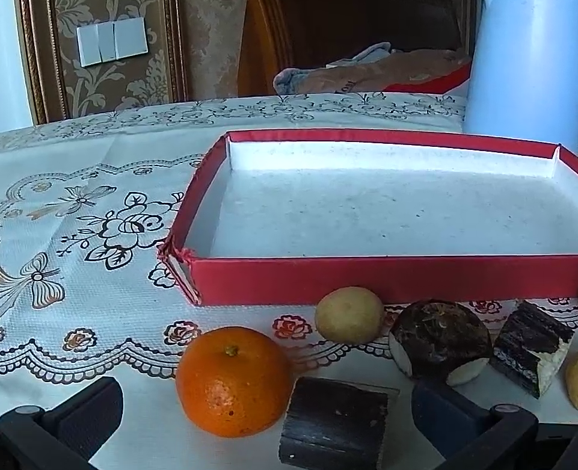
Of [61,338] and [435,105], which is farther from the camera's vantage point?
[435,105]

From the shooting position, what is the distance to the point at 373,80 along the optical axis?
1.198 meters

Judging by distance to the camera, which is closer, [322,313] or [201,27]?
[322,313]

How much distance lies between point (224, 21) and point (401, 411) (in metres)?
1.239

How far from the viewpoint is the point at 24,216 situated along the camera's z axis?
0.324 metres

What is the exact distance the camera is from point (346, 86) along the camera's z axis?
109.6 cm

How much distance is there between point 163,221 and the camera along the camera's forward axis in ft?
1.008

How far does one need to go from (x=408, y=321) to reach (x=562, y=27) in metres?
0.398

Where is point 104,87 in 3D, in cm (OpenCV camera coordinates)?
(-40.2, -33.3, 90.2)

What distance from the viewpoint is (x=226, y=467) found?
0.471 ft

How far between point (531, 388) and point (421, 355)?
0.052 m

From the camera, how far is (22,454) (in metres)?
0.067

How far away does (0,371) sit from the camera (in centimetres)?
17.7

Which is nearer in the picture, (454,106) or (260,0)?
(454,106)

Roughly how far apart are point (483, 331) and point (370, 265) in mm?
61

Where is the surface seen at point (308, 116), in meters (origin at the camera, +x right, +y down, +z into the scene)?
(0.025, -0.145, 0.537)

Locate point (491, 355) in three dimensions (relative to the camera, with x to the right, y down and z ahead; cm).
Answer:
(8.6, 4.9, 17.2)

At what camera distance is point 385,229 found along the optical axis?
29.3 centimetres

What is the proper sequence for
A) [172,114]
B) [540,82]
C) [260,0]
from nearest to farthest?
1. [540,82]
2. [172,114]
3. [260,0]

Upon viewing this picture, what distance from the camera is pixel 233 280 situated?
20.9 centimetres

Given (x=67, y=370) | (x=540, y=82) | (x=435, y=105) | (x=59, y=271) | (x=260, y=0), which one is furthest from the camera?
(x=260, y=0)

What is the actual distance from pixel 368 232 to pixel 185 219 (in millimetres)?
117

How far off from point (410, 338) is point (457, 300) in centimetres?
6.2
